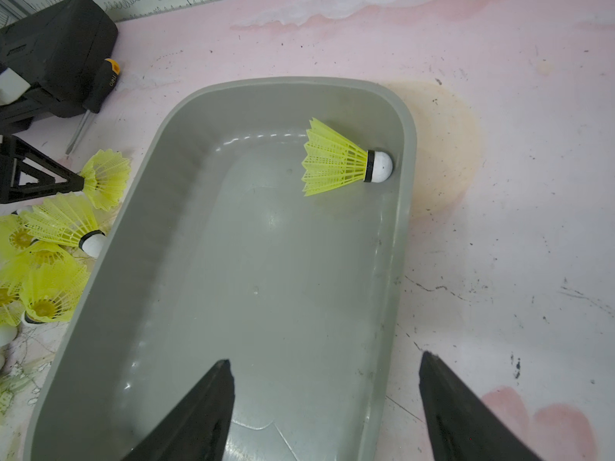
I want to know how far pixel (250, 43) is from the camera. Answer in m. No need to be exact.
Roughly 0.37 m
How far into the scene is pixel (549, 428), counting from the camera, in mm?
Roughly 157 mm
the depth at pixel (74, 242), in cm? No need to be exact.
Roughly 33 cm
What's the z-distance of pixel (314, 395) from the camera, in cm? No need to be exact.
Roughly 21 cm
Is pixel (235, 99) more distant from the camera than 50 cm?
No
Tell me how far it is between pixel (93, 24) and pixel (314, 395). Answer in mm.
Roughly 630 mm
